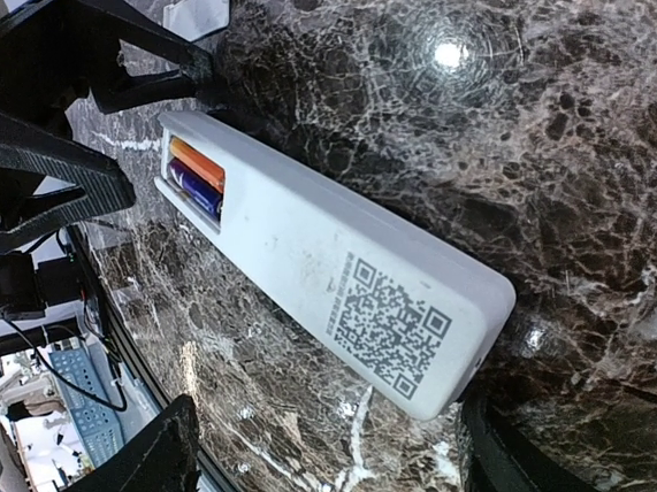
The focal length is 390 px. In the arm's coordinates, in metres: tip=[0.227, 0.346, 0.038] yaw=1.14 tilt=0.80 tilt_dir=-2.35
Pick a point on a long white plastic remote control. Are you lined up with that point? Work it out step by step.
Long white plastic remote control: at (400, 305)
Spot straight below the gripper: (390, 373)
Offset right in the image ~ 0.016 m
Offset up in the image ~ 0.036 m
Image right, in the arm's axes = (cos(yaw), sin(yaw)) = (cos(1.14), sin(1.14)) = (0.418, 0.909)
Image up, in the arm's axes = (-sin(yaw), cos(yaw)) = (-0.909, 0.418)
Move = offset right * image right + offset up * image up = 0.016 * (0.418, 0.909) + 0.036 * (-0.909, 0.418) = (-0.026, 0.030) m
Goal = tip + move = (0.227, 0.346) + (-0.026, 0.030) = (0.201, 0.376) m
Length of the move = sqrt((-0.026)**2 + 0.030**2) = 0.040 m
Lined up (within 0.02 m)? 0.040 >= 0.02, so no
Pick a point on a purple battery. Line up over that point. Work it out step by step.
Purple battery: at (209, 199)
Spot straight below the gripper: (390, 373)
Offset right in the image ~ -0.061 m
Offset up in the image ~ 0.050 m
Image right, in the arm's axes = (cos(yaw), sin(yaw)) = (cos(1.14), sin(1.14)) = (0.418, 0.909)
Image up, in the arm's axes = (-sin(yaw), cos(yaw)) = (-0.909, 0.418)
Move = offset right * image right + offset up * image up = -0.061 * (0.418, 0.909) + 0.050 * (-0.909, 0.418) = (-0.071, -0.035) m
Goal = tip + move = (0.227, 0.346) + (-0.071, -0.035) = (0.156, 0.311) m
Length of the move = sqrt((-0.071)**2 + (-0.035)**2) = 0.079 m
Lined up to begin with (within 0.02 m)? 0.079 >= 0.02, so no
